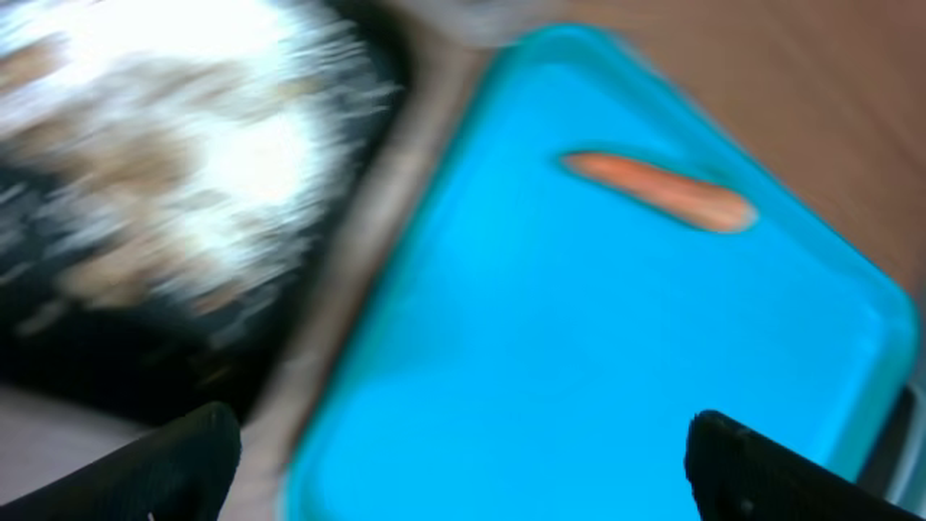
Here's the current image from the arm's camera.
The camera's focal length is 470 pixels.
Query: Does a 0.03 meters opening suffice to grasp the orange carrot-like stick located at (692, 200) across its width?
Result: yes
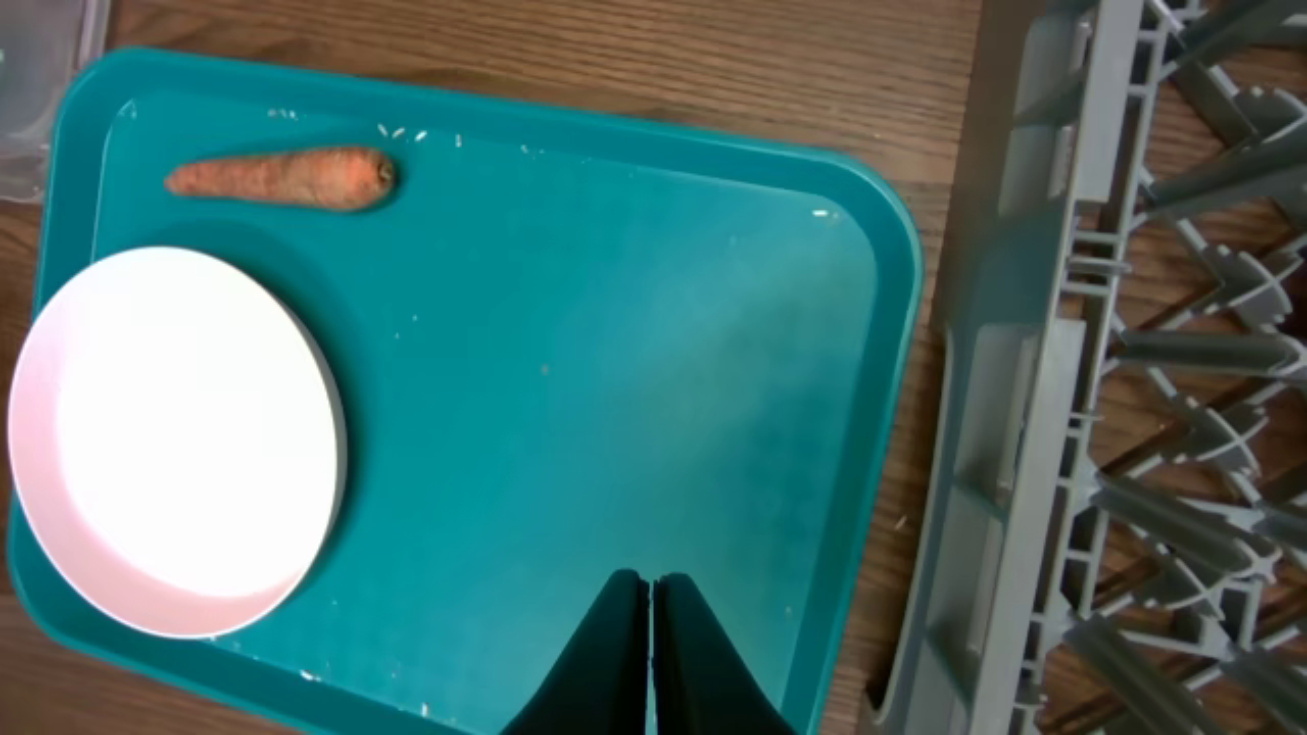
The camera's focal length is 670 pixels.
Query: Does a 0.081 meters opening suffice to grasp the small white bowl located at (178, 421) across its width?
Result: no
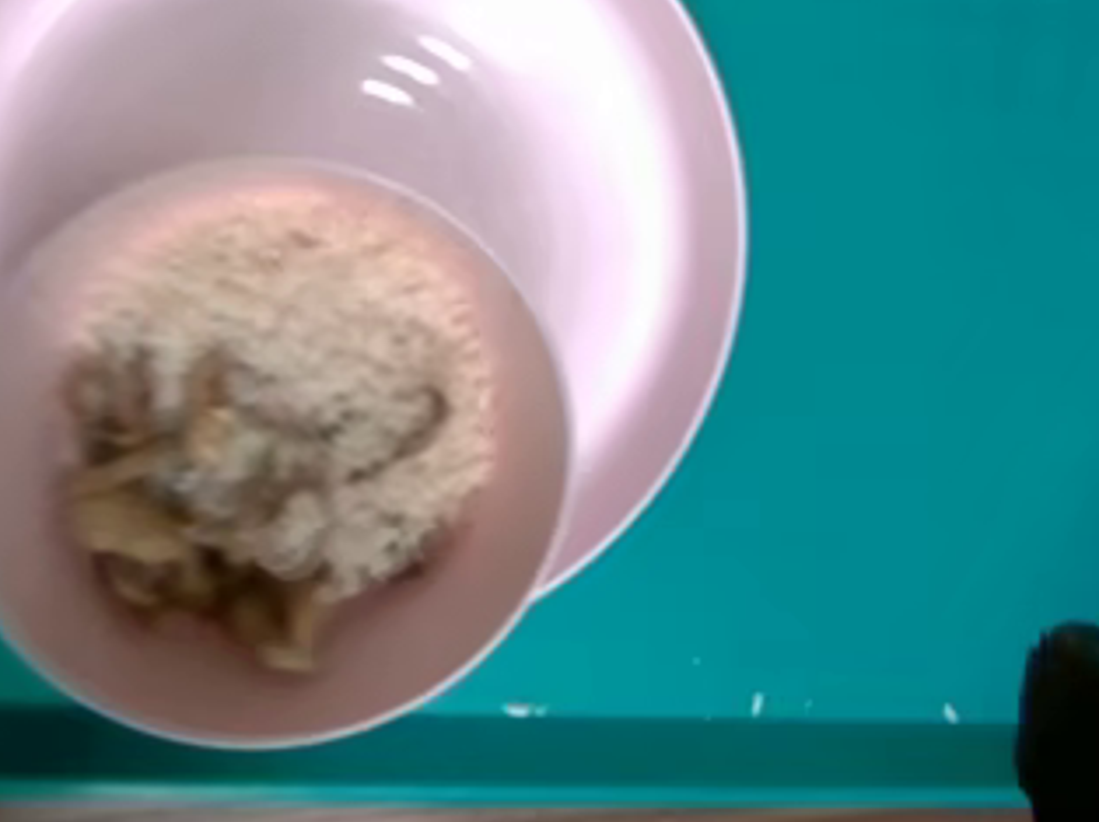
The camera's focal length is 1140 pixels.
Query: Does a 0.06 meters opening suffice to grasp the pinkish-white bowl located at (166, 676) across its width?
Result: no
